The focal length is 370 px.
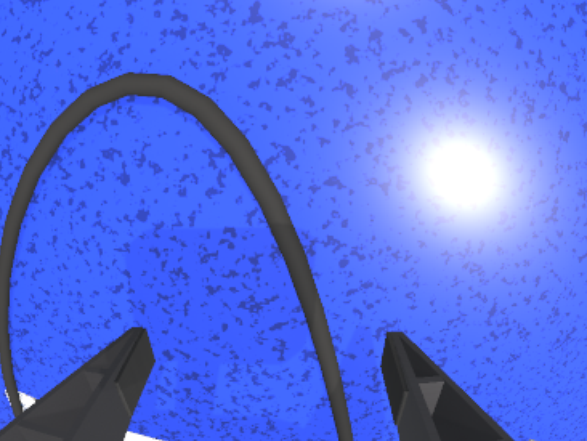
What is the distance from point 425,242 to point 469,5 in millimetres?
76

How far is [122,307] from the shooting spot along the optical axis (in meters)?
0.123

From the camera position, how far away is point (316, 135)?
102 millimetres

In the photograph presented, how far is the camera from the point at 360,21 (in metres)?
0.091

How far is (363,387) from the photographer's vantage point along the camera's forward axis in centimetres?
13.7

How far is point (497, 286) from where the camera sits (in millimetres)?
120

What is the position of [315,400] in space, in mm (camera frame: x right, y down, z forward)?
(9, 74, 139)

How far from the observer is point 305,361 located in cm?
13.1

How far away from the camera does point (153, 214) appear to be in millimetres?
111

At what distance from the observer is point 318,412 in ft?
0.467

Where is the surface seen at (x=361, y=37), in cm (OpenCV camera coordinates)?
(1.9, -5.1, 9.2)

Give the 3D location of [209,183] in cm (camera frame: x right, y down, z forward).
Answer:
(-2.5, -1.1, 10.7)

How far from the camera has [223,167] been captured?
0.106 metres
